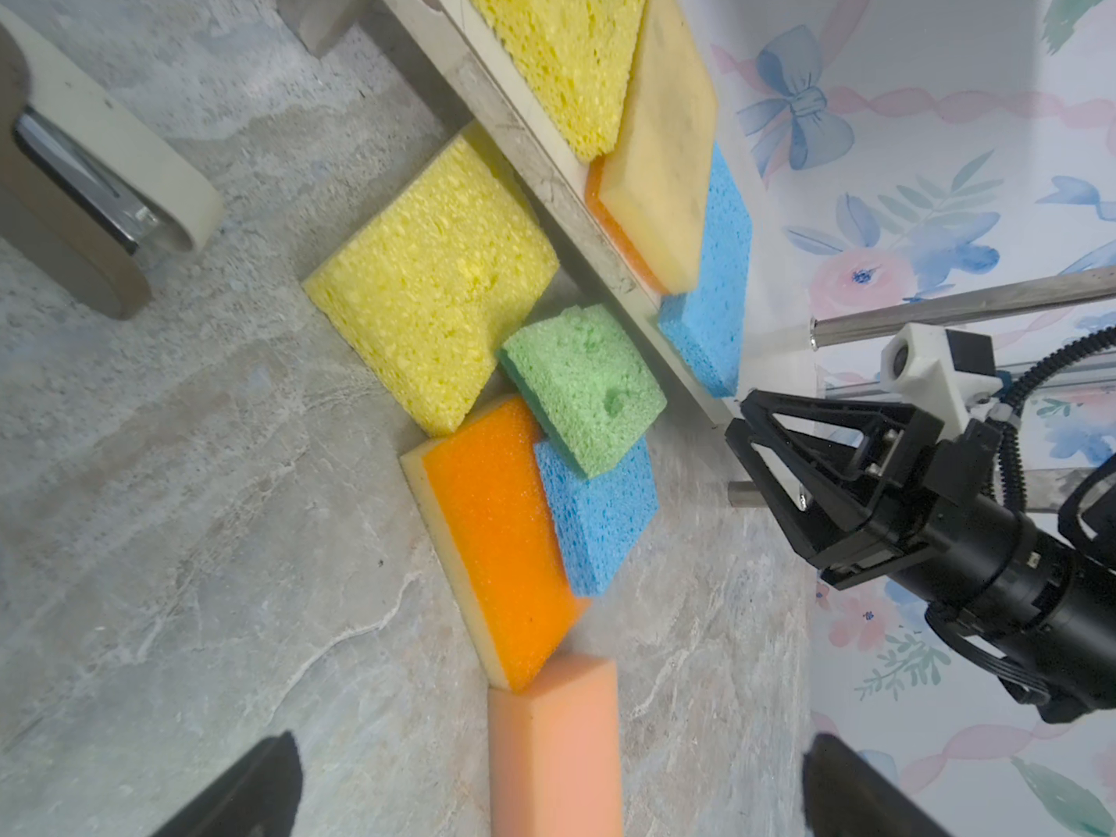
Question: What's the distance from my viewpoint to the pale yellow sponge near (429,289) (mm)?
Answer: 214 millimeters

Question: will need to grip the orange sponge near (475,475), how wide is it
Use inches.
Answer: 2.2 inches

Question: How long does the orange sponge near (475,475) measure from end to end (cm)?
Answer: 11.4 centimeters

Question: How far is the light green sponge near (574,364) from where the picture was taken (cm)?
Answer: 24.6 centimeters

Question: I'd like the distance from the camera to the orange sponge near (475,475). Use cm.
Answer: 22.5 centimeters

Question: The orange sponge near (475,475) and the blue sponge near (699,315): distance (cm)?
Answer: 14.3 centimeters

